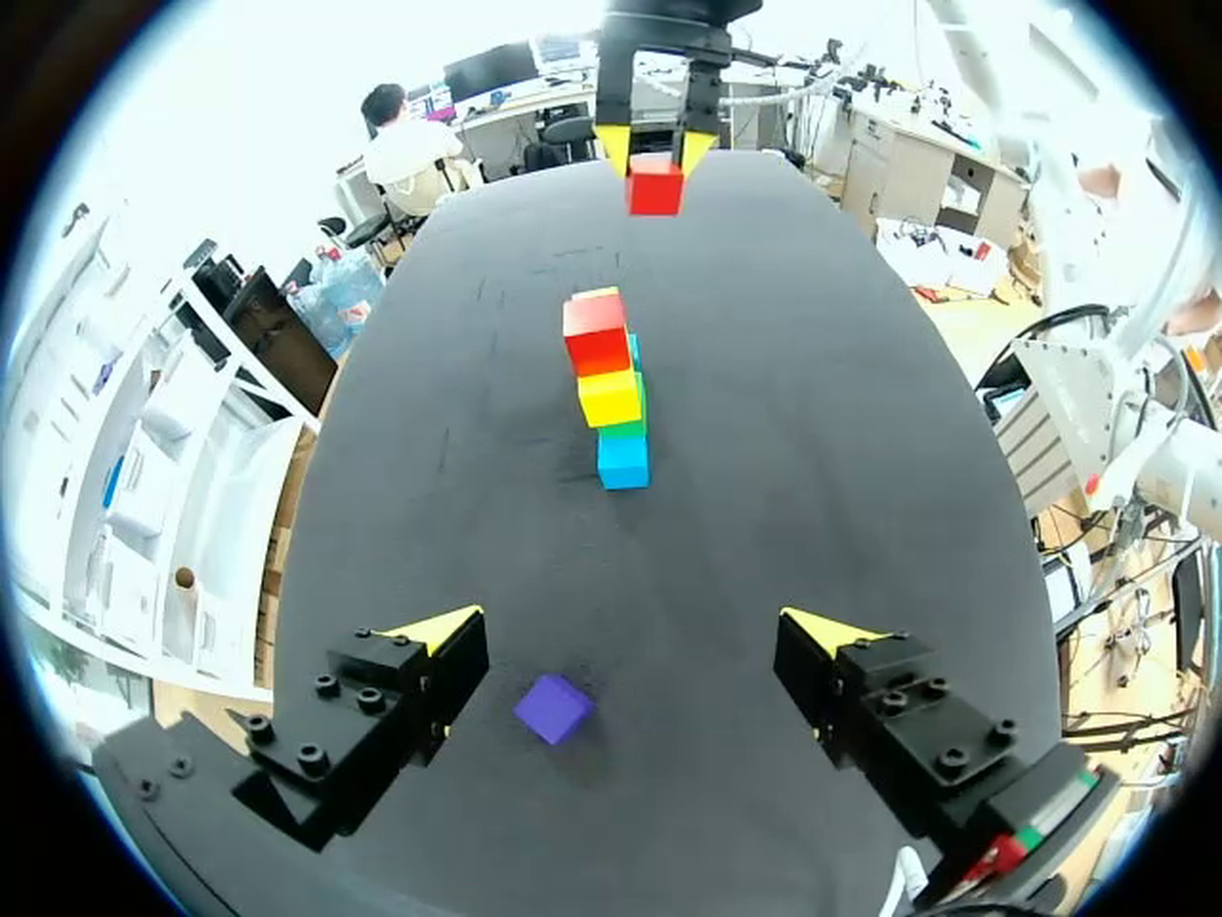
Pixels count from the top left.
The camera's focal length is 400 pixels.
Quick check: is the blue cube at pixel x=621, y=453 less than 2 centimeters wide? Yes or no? no
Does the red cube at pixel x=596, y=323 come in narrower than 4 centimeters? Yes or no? yes
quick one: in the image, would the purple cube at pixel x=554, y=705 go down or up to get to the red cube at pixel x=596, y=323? up
